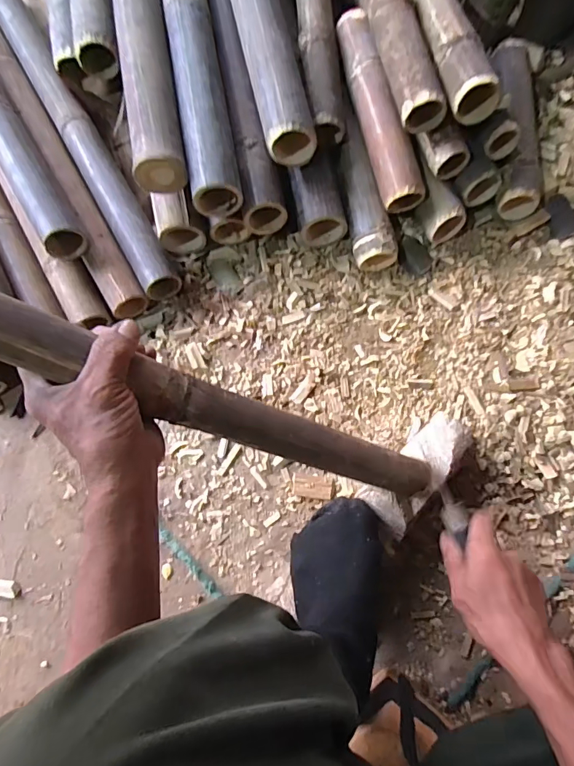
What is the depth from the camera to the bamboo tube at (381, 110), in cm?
59.0
